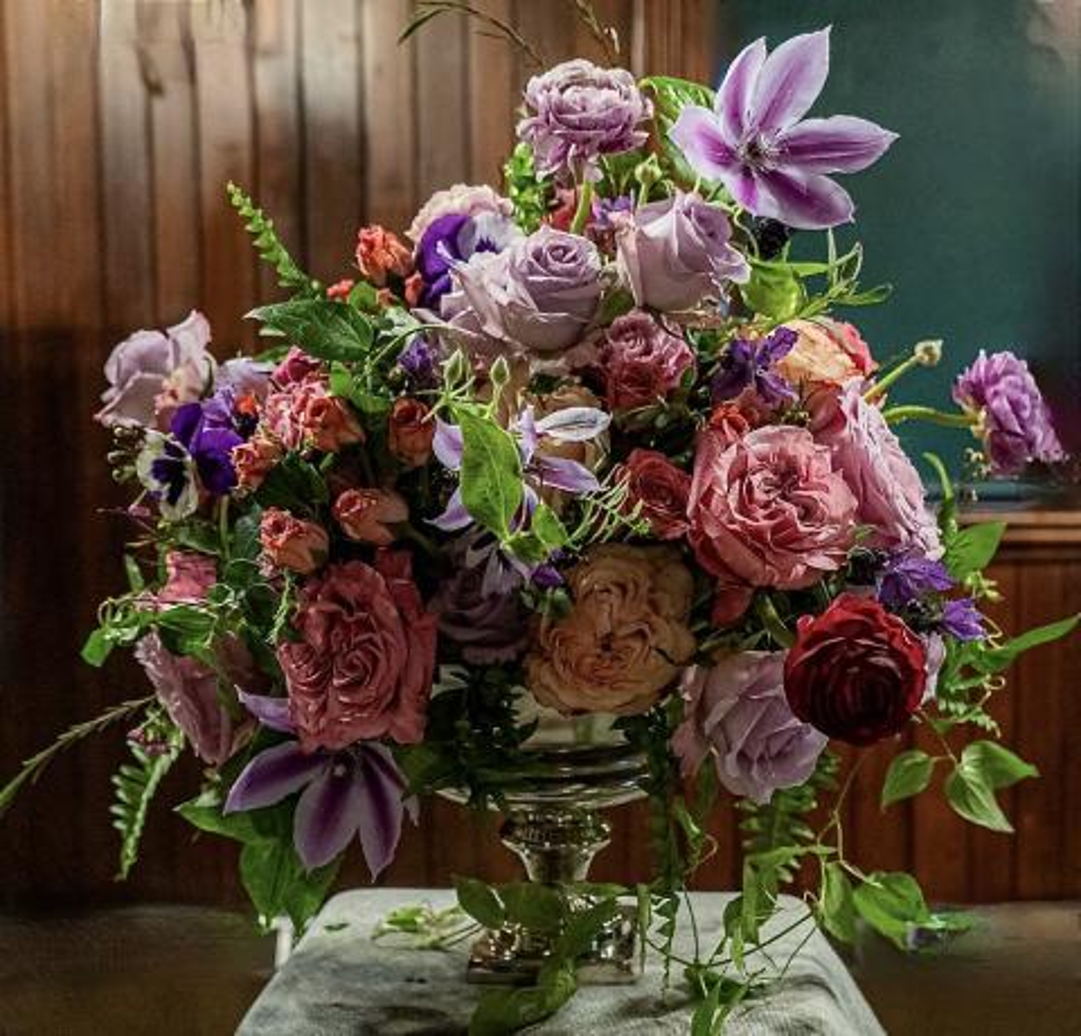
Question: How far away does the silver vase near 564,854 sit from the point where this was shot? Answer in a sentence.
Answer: The z-distance from the camera to the silver vase near 564,854 is 185 centimetres.

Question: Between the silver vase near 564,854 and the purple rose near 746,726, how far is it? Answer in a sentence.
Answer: The silver vase near 564,854 lies at a distance from the purple rose near 746,726 of about 24 centimetres.

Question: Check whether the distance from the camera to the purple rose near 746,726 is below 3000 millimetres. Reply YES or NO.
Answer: YES

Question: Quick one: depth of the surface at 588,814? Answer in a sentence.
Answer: In camera coordinates, the surface at 588,814 has a depth of 185 centimetres.

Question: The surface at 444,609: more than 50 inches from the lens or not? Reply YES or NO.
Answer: YES

